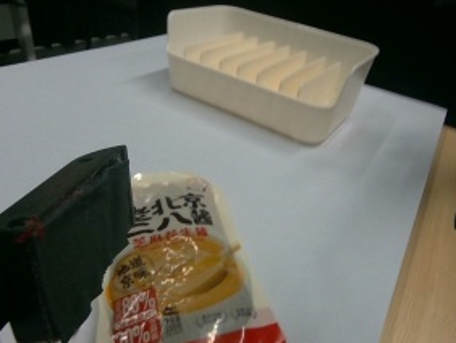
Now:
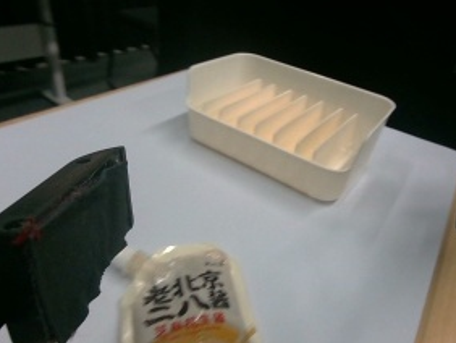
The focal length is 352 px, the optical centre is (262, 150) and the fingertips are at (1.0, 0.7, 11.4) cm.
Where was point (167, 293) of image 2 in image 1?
[146, 213]
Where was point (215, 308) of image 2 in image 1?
[198, 223]
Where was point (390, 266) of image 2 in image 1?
[376, 198]
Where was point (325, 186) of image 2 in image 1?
[310, 127]
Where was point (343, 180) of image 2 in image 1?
[328, 120]
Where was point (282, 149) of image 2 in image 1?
[265, 88]
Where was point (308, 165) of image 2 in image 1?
[292, 104]
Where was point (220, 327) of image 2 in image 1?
[203, 240]
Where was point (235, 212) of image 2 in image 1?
[218, 150]
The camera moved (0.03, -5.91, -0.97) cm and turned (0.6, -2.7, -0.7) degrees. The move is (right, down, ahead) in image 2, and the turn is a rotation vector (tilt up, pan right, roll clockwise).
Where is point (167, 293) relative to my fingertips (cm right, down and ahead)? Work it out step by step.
In image 1: (146, 213)
Lens distortion: small
With the camera's turn undone = (146, 213) rotated by (-0.6, 2.7, 0.7) degrees = (163, 215)
Shift in y = 215 - 293 = -78 px
Pixels from centre = 215 - 150 = 65 px
Depth = (focal length * move down - pixels from centre * move ahead) / shift = (352 * (-5.91) - 65 * (-0.97)) / (-78) = (-2080.32 - (-63.05)) / (-78) = -2017.27 / (-78) = 25.9 cm
Right of the camera = (x - centre x) * depth / focal length = (167 - 262) * 25.9 / 352 = -7.0 cm
Down from the camera = (y - centre y) * depth / focal length = (293 - 150) * 25.9 / 352 = 10.5 cm
From the fingertips = (right, down, depth) - fingertips = (-7.0, 10.5, 25.9) - (1.0, 0.7, 11.4) = (-8.0, 9.8, 14.5) cm
Between the fingers? no
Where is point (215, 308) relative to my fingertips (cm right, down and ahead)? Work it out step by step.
In image 1: (198, 223)
Lens distortion: small
With the camera's turn undone = (198, 223) rotated by (-0.6, 2.7, 0.7) degrees = (214, 226)
Shift in y = 226 - 308 = -82 px
Pixels from centre = 226 - 150 = 76 px
Depth = (focal length * move down - pixels from centre * move ahead) / shift = (352 * (-5.91) - 76 * (-0.97)) / (-82) = (-2080.32 - (-73.72)) / (-82) = -2006.6 / (-82) = 24.5 cm
Right of the camera = (x - centre x) * depth / focal length = (215 - 262) * 24.5 / 352 = -3.3 cm
Down from the camera = (y - centre y) * depth / focal length = (308 - 150) * 24.5 / 352 = 11.0 cm
From the fingertips = (right, down, depth) - fingertips = (-3.3, 11.0, 24.5) - (1.0, 0.7, 11.4) = (-4.3, 10.3, 13.1) cm
Between the fingers? no
